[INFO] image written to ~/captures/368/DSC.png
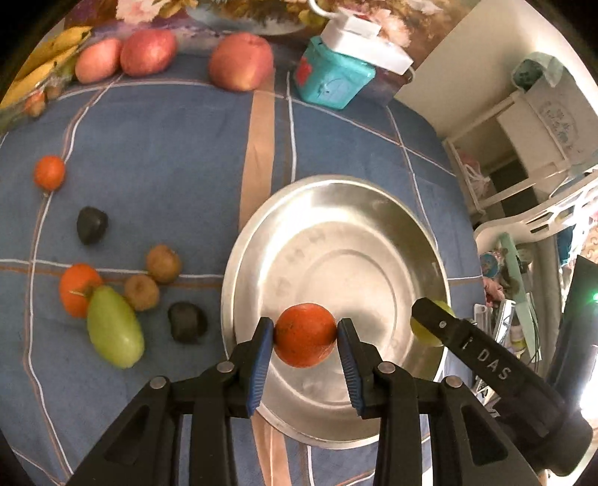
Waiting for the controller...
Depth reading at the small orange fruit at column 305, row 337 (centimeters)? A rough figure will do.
Maybe 11cm.

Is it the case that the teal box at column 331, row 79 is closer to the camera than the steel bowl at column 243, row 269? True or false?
false

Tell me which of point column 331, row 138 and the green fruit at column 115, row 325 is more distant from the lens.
Point column 331, row 138 is deeper.

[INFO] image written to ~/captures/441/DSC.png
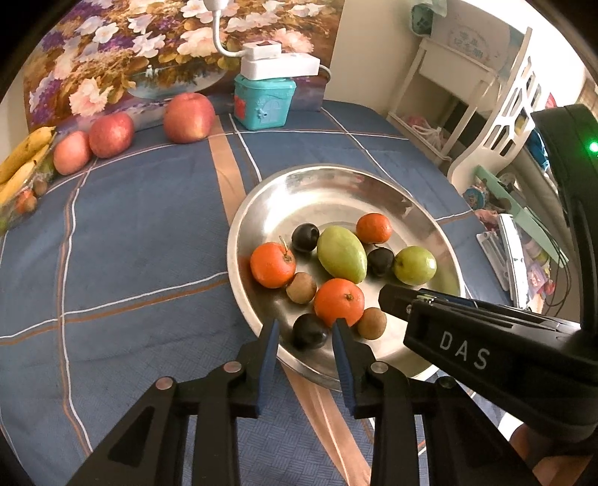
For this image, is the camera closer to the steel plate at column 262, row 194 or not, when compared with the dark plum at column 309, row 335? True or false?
false

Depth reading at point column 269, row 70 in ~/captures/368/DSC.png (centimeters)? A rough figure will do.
Looks like 20cm.

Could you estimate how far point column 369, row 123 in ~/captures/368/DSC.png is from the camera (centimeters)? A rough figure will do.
Estimated at 30cm.

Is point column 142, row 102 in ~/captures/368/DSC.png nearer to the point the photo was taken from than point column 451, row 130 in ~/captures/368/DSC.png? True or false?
true

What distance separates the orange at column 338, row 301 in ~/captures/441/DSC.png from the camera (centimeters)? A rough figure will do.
16cm.

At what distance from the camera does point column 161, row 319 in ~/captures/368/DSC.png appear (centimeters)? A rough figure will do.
Point column 161, row 319 in ~/captures/368/DSC.png sits about 14cm away.

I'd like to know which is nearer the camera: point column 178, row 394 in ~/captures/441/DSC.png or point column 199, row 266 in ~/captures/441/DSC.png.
Point column 178, row 394 in ~/captures/441/DSC.png is closer.

